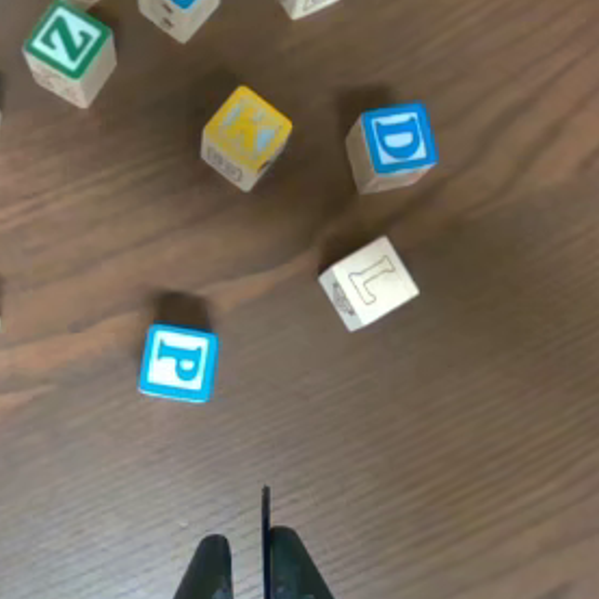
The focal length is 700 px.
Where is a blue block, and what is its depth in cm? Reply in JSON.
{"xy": [396, 126], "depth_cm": 32.5}
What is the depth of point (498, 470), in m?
0.343
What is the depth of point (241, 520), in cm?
32.9
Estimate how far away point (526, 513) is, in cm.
34.2
